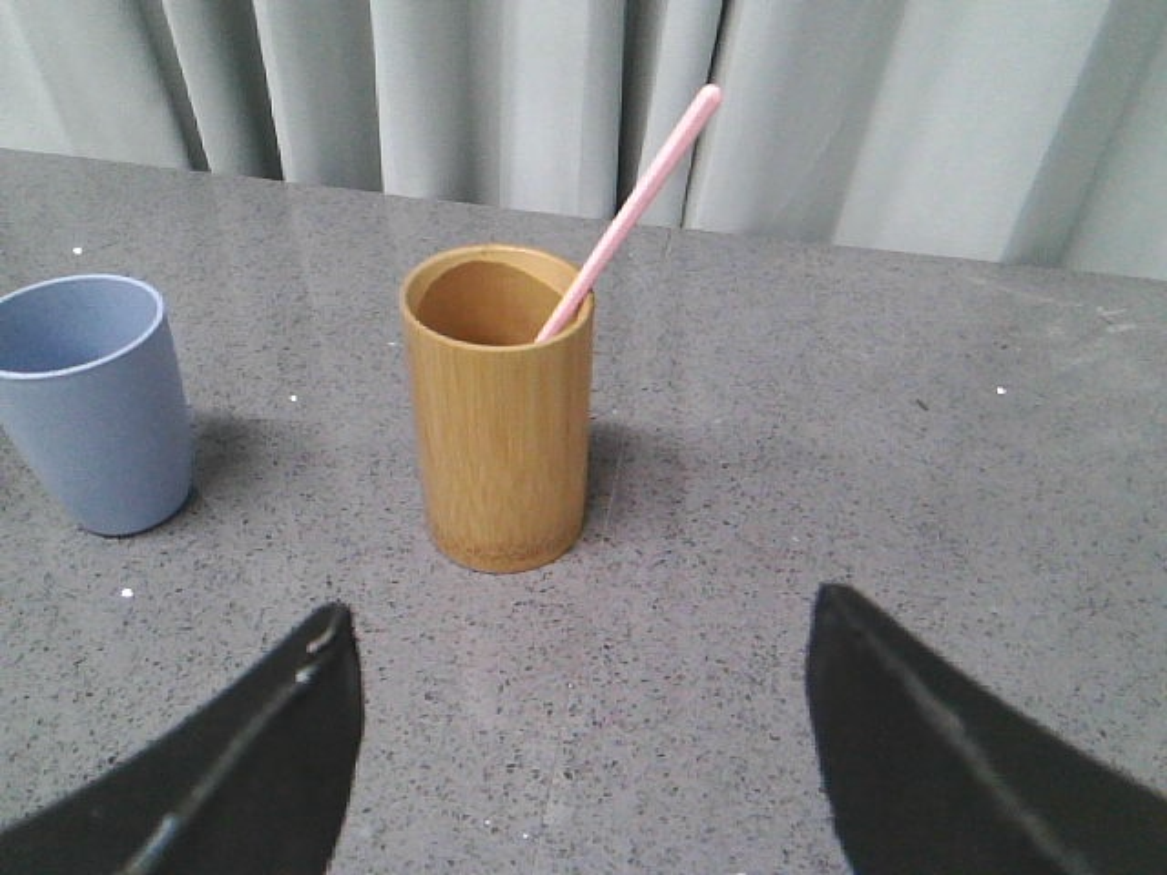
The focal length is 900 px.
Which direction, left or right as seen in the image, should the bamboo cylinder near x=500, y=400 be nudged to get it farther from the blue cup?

right

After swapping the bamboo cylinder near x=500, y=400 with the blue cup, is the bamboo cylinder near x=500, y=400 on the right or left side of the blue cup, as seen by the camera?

left

